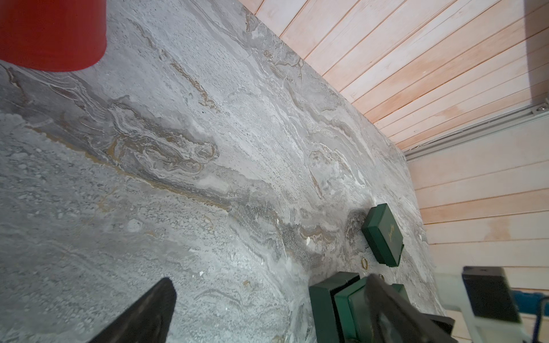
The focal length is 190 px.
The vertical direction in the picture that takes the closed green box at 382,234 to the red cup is up.
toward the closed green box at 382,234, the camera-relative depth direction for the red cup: farther
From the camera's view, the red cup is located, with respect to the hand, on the left.
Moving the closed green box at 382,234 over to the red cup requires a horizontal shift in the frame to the left.
